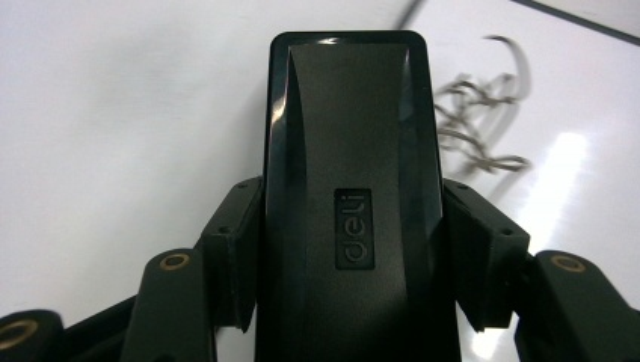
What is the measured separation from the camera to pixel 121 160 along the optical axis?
0.448 ft

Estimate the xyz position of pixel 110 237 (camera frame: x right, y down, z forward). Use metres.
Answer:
(-0.082, 0.022, 0.128)

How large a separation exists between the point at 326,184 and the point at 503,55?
3.99 inches

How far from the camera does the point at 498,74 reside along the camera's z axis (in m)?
0.128

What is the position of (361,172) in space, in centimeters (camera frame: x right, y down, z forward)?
(1.0, -0.2, 8.0)

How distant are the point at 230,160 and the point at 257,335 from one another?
0.252 feet

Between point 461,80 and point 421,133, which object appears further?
point 461,80

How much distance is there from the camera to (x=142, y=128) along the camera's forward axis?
0.139 metres

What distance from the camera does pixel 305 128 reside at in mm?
83

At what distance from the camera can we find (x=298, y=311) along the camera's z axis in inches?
2.81

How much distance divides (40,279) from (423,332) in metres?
0.142

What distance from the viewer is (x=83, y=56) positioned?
15.3 cm

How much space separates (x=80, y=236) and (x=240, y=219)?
98 mm

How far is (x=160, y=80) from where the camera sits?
0.477ft

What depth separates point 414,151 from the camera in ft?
0.269

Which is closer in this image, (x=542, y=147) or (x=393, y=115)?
(x=393, y=115)

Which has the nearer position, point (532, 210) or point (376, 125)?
point (376, 125)

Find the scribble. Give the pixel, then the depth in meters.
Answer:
[476, 128], 0.122 meters
